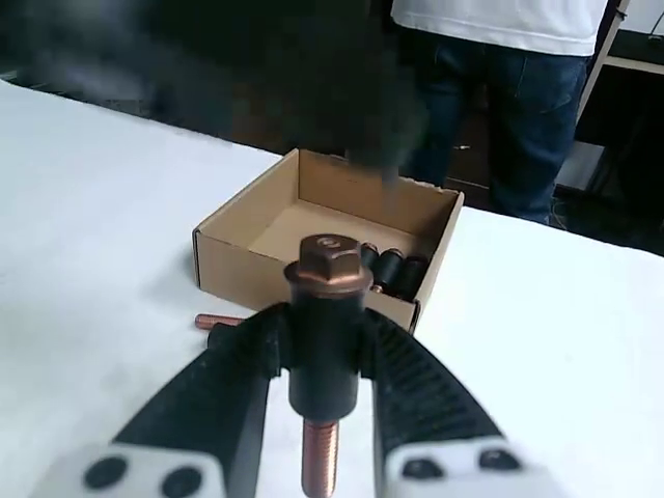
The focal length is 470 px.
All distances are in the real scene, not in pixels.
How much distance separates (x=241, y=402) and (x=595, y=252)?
1.461 ft

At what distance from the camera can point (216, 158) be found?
1.715ft

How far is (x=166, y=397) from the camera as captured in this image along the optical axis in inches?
3.69

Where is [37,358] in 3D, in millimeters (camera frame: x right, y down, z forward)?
(-172, 62, 266)

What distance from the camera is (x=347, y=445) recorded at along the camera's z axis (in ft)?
0.817

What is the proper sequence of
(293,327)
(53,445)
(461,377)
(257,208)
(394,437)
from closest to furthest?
(394,437)
(293,327)
(53,445)
(461,377)
(257,208)

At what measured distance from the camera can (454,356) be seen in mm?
313

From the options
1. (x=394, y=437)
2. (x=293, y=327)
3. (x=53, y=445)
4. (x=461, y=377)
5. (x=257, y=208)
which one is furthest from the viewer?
(x=257, y=208)

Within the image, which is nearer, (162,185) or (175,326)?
(175,326)

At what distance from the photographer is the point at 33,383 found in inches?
9.94

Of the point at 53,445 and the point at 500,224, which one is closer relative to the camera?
the point at 53,445

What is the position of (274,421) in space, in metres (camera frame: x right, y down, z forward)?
(-0.036, 0.094, 0.256)

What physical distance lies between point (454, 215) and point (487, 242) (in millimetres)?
69

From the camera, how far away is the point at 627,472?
25.8 cm

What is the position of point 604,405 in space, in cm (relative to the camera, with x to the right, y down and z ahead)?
(16.6, 9.8, 29.6)

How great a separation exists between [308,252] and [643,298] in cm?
38.4

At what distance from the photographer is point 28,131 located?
509 mm

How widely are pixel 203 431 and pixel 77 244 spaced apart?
12.93 inches

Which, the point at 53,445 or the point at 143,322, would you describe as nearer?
the point at 53,445

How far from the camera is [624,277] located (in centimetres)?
42.1

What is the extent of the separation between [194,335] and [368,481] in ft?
0.454

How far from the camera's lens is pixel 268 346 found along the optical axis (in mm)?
117

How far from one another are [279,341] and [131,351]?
0.630ft
